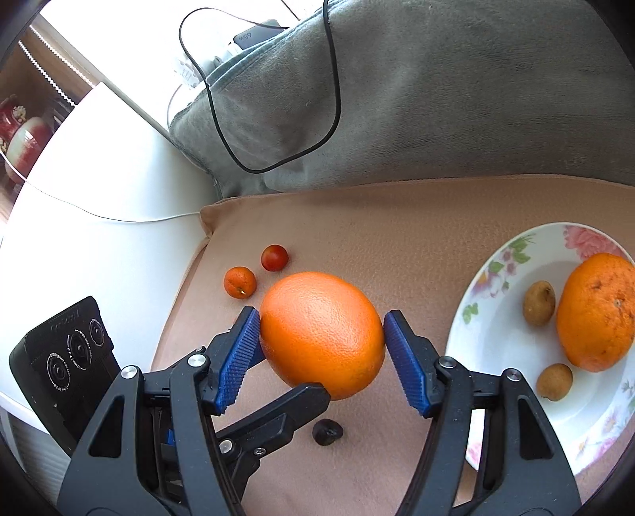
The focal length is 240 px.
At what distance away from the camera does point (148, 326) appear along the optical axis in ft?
1.17

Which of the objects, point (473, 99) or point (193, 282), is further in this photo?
point (193, 282)

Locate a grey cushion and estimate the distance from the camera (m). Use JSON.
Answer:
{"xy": [437, 99], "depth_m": 0.127}

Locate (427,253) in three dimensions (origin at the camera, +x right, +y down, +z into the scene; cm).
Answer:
(9.3, 0.2, 19.6)

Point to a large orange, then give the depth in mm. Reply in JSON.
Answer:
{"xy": [322, 334], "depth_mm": 100}

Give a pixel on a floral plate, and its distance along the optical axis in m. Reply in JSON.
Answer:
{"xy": [500, 330], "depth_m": 0.124}

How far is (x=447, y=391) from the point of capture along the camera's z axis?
0.06m

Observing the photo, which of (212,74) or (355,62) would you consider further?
(212,74)

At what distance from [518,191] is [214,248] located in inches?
17.32

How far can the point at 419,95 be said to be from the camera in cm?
13.1

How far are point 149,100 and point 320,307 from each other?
1.495 feet

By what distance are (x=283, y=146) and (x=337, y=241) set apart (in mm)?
120

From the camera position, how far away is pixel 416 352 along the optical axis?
8.1 centimetres

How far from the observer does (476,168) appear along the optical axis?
6.58 inches

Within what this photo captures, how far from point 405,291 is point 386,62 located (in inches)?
6.97

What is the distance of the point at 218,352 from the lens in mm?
80

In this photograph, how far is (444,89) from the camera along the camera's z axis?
0.388ft

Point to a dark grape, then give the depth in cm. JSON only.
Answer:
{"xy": [328, 432], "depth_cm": 14.9}

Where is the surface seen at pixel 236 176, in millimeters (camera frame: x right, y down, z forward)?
(-138, -124, 380)

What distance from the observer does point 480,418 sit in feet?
0.31

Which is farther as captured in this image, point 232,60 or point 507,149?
point 232,60
